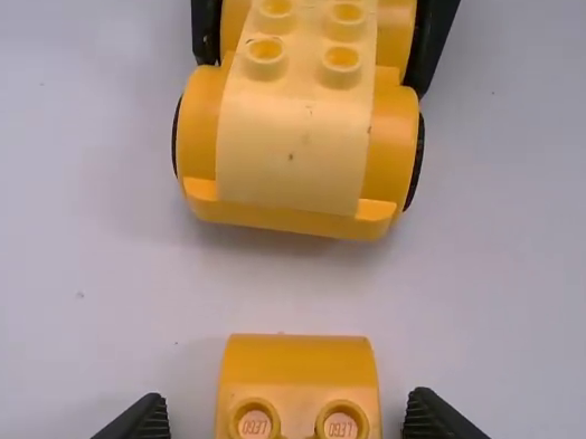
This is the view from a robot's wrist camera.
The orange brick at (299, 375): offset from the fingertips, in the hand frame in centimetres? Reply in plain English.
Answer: 0.2 cm right, 1.5 cm up and 0.4 cm back in the hand's frame.
